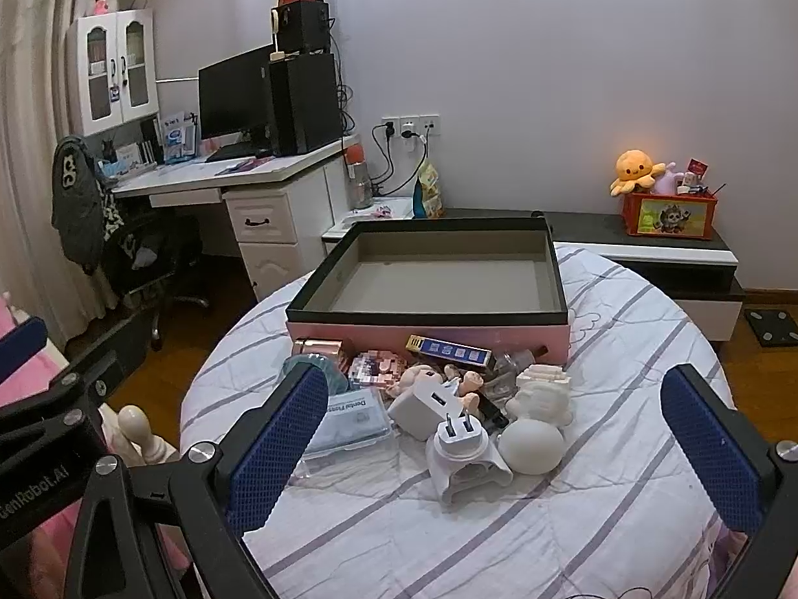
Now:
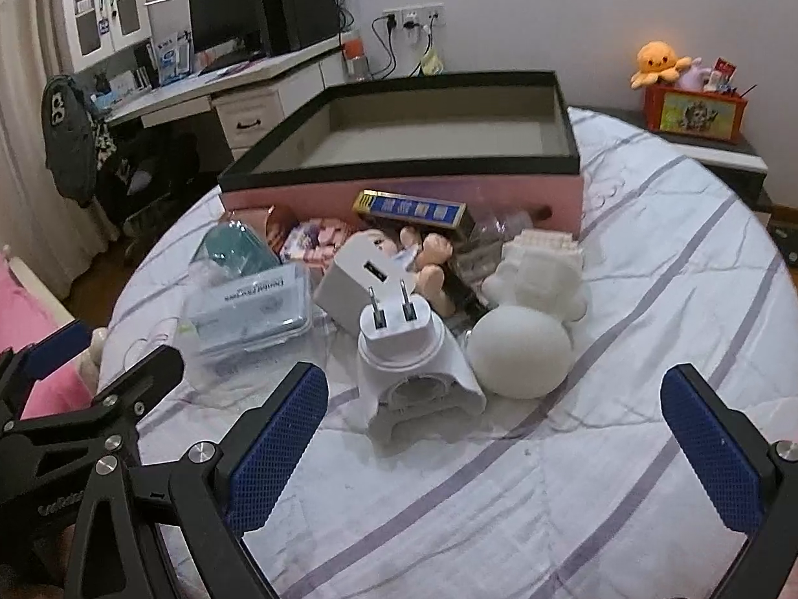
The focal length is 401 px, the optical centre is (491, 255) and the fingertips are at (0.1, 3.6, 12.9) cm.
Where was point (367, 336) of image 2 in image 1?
[444, 441]
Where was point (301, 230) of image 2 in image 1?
[363, 359]
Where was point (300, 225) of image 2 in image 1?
[360, 354]
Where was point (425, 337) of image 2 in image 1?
[479, 440]
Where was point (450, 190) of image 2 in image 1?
[476, 335]
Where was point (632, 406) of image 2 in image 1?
[604, 475]
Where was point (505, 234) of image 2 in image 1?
[516, 367]
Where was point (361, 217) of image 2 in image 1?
[412, 353]
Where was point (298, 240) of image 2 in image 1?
[361, 367]
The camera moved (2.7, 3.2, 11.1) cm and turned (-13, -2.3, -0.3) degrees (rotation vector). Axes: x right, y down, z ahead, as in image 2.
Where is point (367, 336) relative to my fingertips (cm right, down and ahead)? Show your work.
Same point in image 1: (444, 441)
Lens distortion: noticeable, but triangulation still works here
Corrected for the turn = (444, 441) rotated by (13, 2.3, 0.3) degrees = (462, 339)
Shift in x = 462 - 367 = 95 px
Pixels from centre = 462 - 491 = -29 px
Depth = (focal length · move right - pixels from centre · move ahead) / shift = (401 · 2.7 - (-29) · 11.1) / 95 = (1082.7 - (-321.9)) / 95 = 1404.6 / 95 = 14.8 cm
Right of the camera ≈ -4.8 cm
Down from the camera ≈ 3.1 cm
Offset = (right, down, depth) - fingertips = (-4.8, 3.1, 14.8) - (0.1, 3.6, 12.9) = (-4.9, -0.5, 1.9) cm
Between the fingers? no
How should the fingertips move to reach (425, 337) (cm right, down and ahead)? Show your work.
Same point in image 1: (479, 440)
Lens distortion: small
Corrected for the turn = (479, 440) rotated by (13, 2.3, 0.3) degrees = (495, 338)
Shift in x = 495 - 425 = 70 px
Pixels from centre = 495 - 491 = 4 px
Depth = (focal length · move right - pixels from centre · move ahead) / shift = (401 · 2.7 - 4 · 11.1) / 70 = (1082.7 - 44.4) / 70 = 1038.3 / 70 = 14.8 cm
Right of the camera = (x - centre x) · depth / focal length = (425 - 491) · 14.8 / 401 = -2.4 cm
Down from the camera = (y - centre y) · depth / focal length = (337 - 255) · 14.8 / 401 = 3.0 cm
Offset = (right, down, depth) - fingertips = (-2.4, 3.0, 14.8) - (0.1, 3.6, 12.9) = (-2.5, -0.6, 1.9) cm
Between the fingers? no
